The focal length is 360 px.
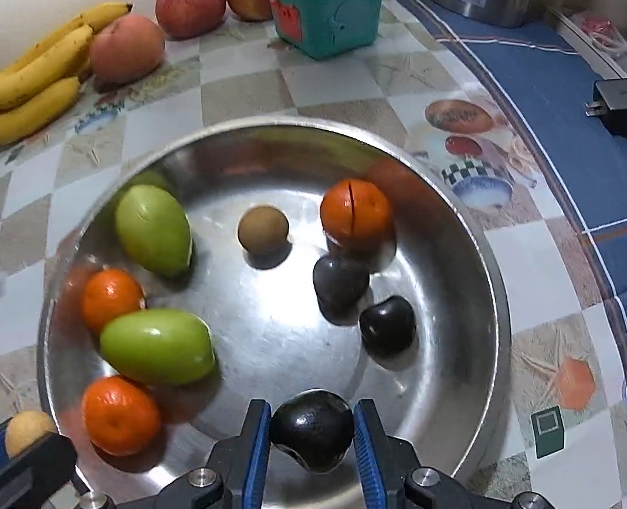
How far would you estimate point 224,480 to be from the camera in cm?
7.4

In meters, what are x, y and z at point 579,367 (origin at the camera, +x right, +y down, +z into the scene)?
(0.154, 0.056, 0.157)

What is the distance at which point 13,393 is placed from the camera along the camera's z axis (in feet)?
0.55

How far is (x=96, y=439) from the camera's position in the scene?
129 millimetres

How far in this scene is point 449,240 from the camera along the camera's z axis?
17.0 cm

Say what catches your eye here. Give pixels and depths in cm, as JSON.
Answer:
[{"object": "steel bowl", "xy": [480, 291], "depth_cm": 15.3}, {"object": "dark plum", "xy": [311, 437], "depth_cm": 10.3}]

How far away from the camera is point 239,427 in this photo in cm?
15.8

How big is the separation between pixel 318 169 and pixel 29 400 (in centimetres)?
23.6

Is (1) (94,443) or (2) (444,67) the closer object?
(1) (94,443)

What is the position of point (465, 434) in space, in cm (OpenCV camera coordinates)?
(6.4, 7.2, 12.6)

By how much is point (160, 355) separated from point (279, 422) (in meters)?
0.07

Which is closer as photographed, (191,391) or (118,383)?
(118,383)

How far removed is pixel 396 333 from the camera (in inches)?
6.17

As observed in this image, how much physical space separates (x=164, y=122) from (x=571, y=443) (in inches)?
13.65

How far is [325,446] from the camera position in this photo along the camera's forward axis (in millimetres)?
104

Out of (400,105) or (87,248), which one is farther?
(400,105)

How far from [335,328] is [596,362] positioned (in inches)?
6.30

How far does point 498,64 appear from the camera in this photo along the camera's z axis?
277 mm
